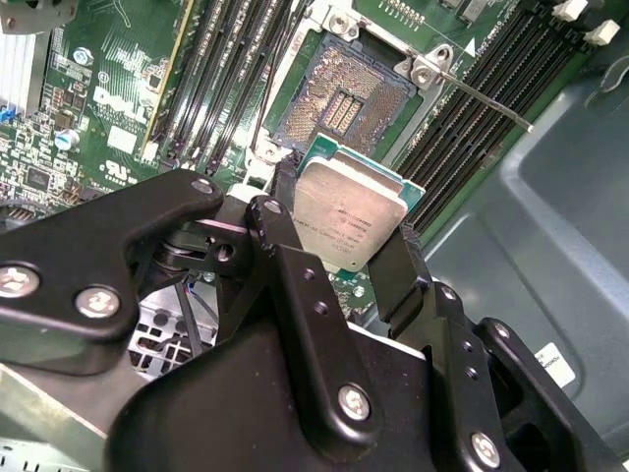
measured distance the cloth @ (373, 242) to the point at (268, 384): Not in frame.
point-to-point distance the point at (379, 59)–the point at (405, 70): 1.3 cm.
